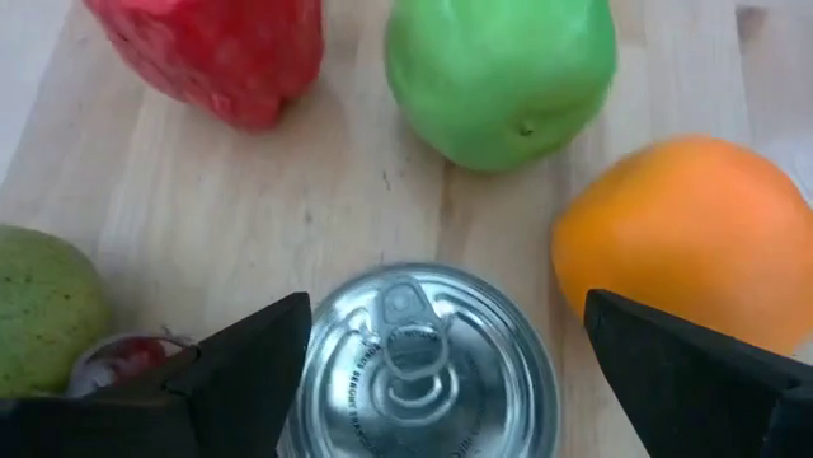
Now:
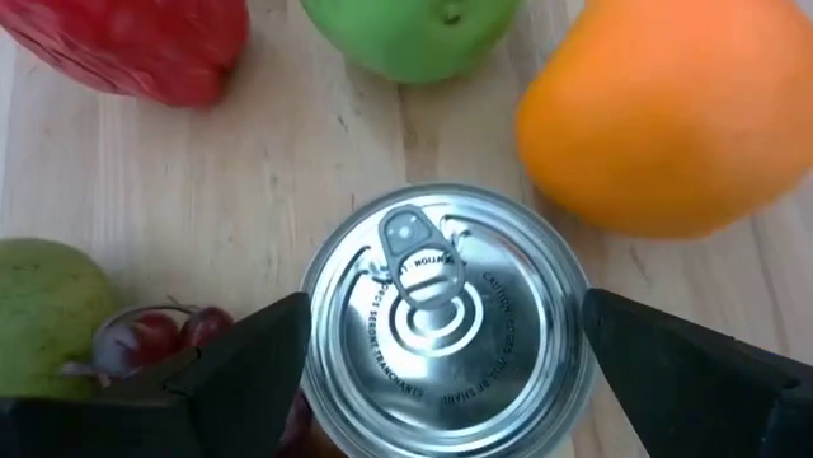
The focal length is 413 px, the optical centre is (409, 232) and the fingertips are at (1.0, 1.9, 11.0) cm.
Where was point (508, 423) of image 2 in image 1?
out of view
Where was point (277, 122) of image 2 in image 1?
[323, 163]
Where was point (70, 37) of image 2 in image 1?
[177, 55]
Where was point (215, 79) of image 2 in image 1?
[276, 111]
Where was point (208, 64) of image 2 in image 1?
[278, 98]
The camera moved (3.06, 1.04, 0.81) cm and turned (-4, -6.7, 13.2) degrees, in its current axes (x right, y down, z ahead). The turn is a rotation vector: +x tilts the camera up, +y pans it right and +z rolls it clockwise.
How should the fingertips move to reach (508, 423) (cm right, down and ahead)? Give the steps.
Same point in image 1: out of view, so can't triangulate
Estimated depth ≈ 11.0 cm
Right of the camera = (x - centre x) * depth / focal length = (508 - 409) * 11.0 / 413 = 2.6 cm
Down from the camera = (y - centre y) * depth / focal length = (423 - 232) * 11.0 / 413 = 5.1 cm
From the fingertips = (right, down, depth) - fingertips = (2.6, 5.1, 11.0) - (1.0, 1.9, 11.0) = (1.6, 3.2, 0.0) cm
Between the fingers? no
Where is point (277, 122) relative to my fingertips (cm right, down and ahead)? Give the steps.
Same point in image 1: (323, 163)
Lens distortion: small
Without the rotation = (323, 163) rotated by (4, 6.7, -13.2) degrees = (355, 151)
Parallax in x = 355 - 277 = 78 px
Pixels from centre = 355 - 409 = -54 px
Depth = (focal length * move right - pixels from centre * move ahead) / parallax = (413 * 3.06 - (-54) * 0.81) / 78 = (1263.78 - (-43.74)) / 78 = 1307.52 / 78 = 16.8 cm
Right of the camera = (x - centre x) * depth / focal length = (277 - 409) * 16.8 / 413 = -5.4 cm
Down from the camera = (y - centre y) * depth / focal length = (122 - 232) * 16.8 / 413 = -4.5 cm
From the fingertips = (right, down, depth) - fingertips = (-5.4, -4.5, 16.8) - (1.0, 1.9, 11.0) = (-6.4, -6.4, 5.8) cm
Between the fingers? no
